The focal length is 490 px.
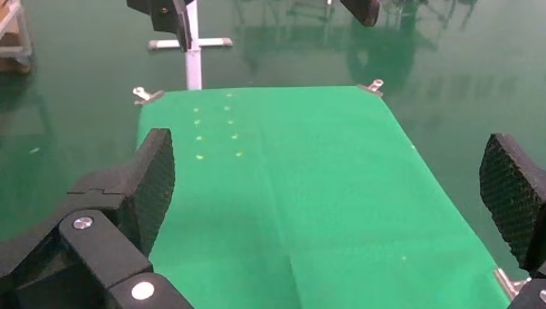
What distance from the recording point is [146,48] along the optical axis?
9.037ft

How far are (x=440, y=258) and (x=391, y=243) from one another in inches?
3.22

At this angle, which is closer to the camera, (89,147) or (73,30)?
(89,147)

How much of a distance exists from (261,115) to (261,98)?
0.254 ft

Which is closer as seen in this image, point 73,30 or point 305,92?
point 305,92

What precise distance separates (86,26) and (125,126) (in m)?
1.188

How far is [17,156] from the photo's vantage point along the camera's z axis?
1.957 m

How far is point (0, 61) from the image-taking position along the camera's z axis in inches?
98.88

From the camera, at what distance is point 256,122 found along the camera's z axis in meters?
1.113

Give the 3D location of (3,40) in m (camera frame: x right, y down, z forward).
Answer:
(-1.303, -0.557, 2.391)

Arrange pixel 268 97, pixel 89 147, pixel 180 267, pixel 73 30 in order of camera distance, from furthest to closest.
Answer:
pixel 73 30 → pixel 89 147 → pixel 268 97 → pixel 180 267

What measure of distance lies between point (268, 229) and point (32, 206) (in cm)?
120.4

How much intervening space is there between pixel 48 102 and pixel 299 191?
5.786 ft

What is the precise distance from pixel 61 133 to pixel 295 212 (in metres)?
1.535

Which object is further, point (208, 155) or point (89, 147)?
point (89, 147)

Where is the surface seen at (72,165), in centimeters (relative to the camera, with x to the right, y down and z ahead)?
(-76.9, 3.9, 192.1)

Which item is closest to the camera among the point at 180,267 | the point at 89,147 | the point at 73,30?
the point at 180,267

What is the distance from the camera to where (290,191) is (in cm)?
92.6

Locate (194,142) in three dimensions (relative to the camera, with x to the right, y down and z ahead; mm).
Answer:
(-165, -28, 1050)

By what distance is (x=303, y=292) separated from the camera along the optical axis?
743 mm

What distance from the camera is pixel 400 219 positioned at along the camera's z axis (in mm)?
868

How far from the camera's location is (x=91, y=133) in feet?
6.876

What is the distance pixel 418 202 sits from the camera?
2.955 ft
